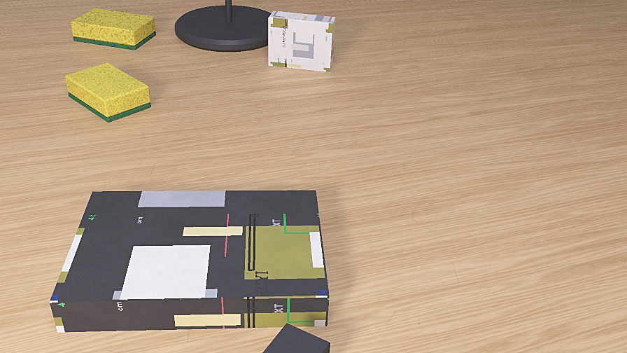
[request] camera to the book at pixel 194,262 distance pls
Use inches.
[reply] Approximately 19.0 inches.
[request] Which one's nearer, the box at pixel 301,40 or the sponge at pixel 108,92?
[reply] The sponge.
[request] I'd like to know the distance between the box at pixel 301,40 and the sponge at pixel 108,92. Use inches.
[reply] Approximately 10.4 inches.
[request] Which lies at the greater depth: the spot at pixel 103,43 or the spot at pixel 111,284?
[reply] The spot at pixel 103,43.
